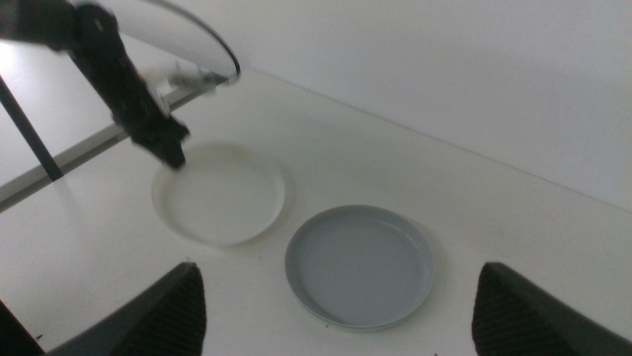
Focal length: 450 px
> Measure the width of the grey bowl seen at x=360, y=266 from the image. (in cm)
18.4 cm
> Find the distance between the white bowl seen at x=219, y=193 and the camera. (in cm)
67.3 cm
